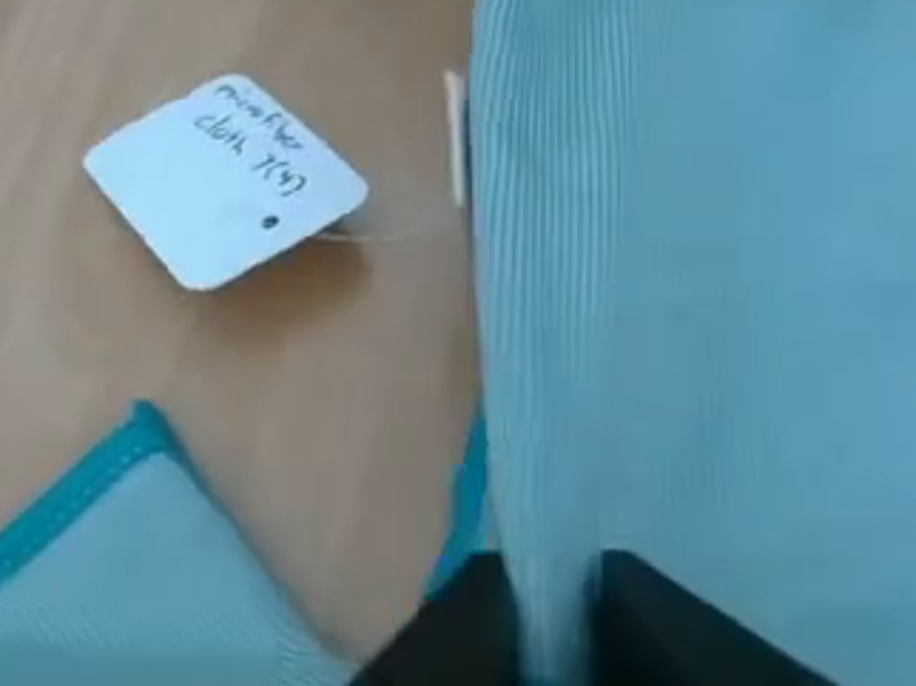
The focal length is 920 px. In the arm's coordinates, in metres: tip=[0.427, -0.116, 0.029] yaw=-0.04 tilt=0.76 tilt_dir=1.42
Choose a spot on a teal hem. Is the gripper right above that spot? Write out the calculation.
Teal hem: pixel (143, 439)
Going straight down, the gripper lands at: (556, 598)
Error right in the picture ≈ -0.058 m
Error up in the picture ≈ 0.032 m
Picture right, in the arm's axes = (cos(yaw), sin(yaw)) = (cos(-0.04), sin(-0.04)) = (0.999, -0.040)
Picture up, in the arm's axes = (-sin(yaw), cos(yaw)) = (0.040, 0.999)
Move = error right × picture right + error up × picture up = -0.058 × (0.999, -0.040) + 0.032 × (0.040, 0.999) = (-0.057, 0.034) m
Goal = tip + move = (0.427, -0.116) + (-0.057, 0.034) = (0.370, -0.082) m
Length of the move = √((-0.057)² + 0.034²) = 0.066 m
Lined up (within 0.02 m)? 0.066 ≥ 0.02, so no
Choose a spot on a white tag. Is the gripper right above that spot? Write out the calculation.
White tag: pixel (220, 175)
Going straight down, the gripper lands at: (556, 598)
Error right in the picture ≈ -0.051 m
Error up in the picture ≈ 0.081 m
Picture right, in the arm's axes = (cos(yaw), sin(yaw)) = (cos(-0.04), sin(-0.04)) = (0.999, -0.040)
Picture up, in the arm's axes = (-sin(yaw), cos(yaw)) = (0.040, 0.999)
Move = error right × picture right + error up × picture up = -0.051 × (0.999, -0.040) + 0.081 × (0.040, 0.999) = (-0.048, 0.083) m
Goal = tip + move = (0.427, -0.116) + (-0.048, 0.083) = (0.379, -0.033) m
Length of the move = √((-0.048)² + 0.083²) = 0.096 m
Lined up (within 0.02 m)? 0.096 ≥ 0.02, so no
